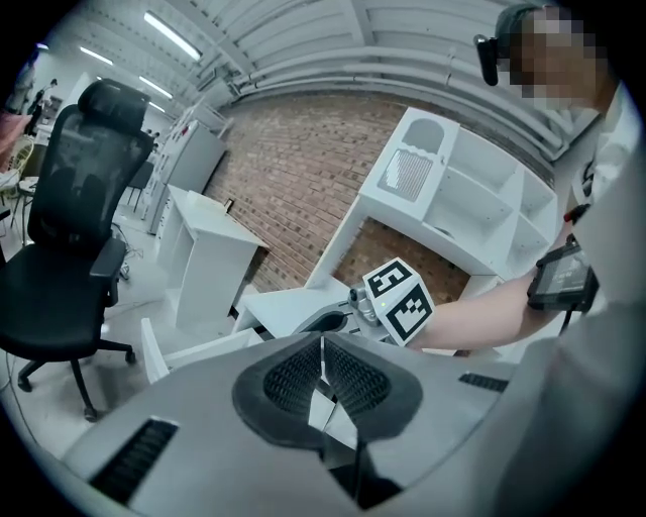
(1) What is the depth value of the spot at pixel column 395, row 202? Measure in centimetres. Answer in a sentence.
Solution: It's about 57.8 cm away.
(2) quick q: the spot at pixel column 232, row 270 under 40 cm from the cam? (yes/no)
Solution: no
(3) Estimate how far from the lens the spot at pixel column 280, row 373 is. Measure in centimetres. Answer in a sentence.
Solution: Its depth is about 6.4 cm.
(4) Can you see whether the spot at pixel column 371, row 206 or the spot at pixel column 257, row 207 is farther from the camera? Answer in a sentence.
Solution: The spot at pixel column 257, row 207 is further away.
